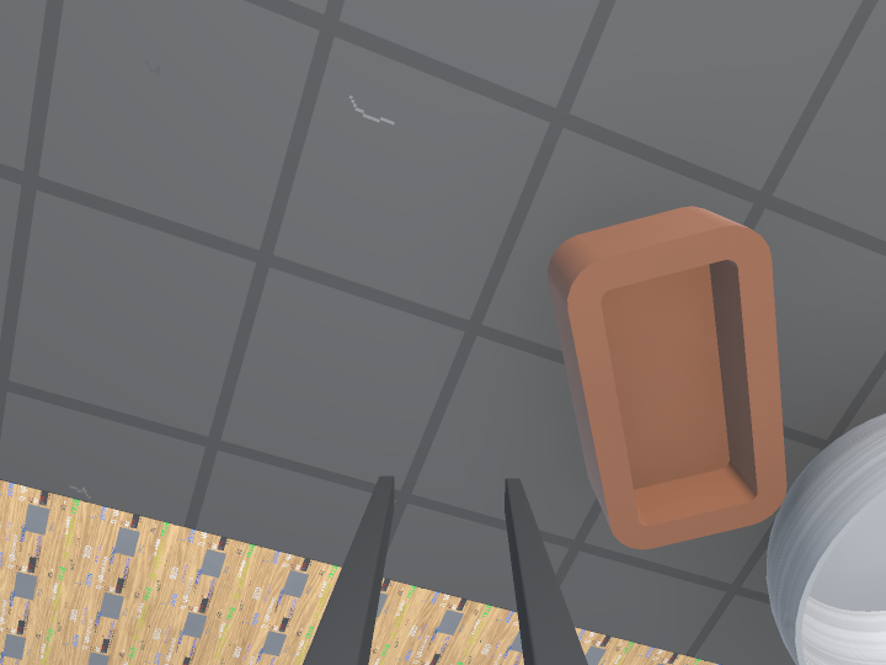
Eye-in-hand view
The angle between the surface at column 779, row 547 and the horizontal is 75 degrees.
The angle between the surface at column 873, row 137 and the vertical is 90 degrees.
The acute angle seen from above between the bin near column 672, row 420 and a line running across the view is 76 degrees.
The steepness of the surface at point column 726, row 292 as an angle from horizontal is 90 degrees.
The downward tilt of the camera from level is 68 degrees.
